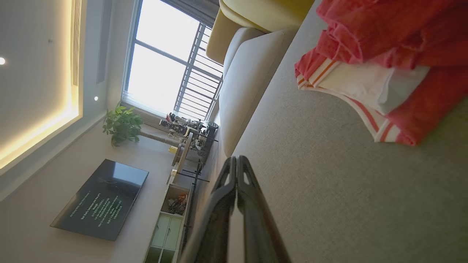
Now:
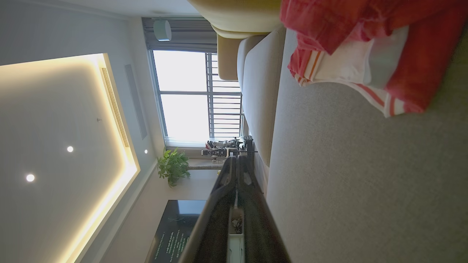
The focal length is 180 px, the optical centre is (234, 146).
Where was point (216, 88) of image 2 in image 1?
[198, 63]
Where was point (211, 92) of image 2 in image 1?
[191, 65]
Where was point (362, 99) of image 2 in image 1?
[357, 120]
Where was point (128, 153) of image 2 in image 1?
[74, 93]
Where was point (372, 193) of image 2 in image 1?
[336, 204]
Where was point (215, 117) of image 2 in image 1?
[186, 91]
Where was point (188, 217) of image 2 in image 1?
[121, 183]
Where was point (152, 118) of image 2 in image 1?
[116, 65]
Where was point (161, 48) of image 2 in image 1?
out of view
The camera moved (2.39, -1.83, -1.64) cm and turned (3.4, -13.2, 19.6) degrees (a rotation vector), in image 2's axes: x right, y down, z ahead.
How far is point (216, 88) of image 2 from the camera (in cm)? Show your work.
Match in image 1: (198, 63)
Lens distortion: small
Corrected for the turn = (198, 63) rotated by (-3.4, 13.2, -19.6) degrees = (217, 87)
Disparity in x = 217 − 216 = 1 px, too small to triangulate
Estimated depth ≈ 405.6 cm
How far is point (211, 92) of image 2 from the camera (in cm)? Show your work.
Match in image 1: (191, 65)
Lens distortion: small
Corrected for the turn = (191, 65) rotated by (-3.4, 13.2, -19.6) degrees = (212, 91)
Disparity in x = 212 − 211 = 1 px, too small to triangulate
Estimated depth ≈ 410.1 cm
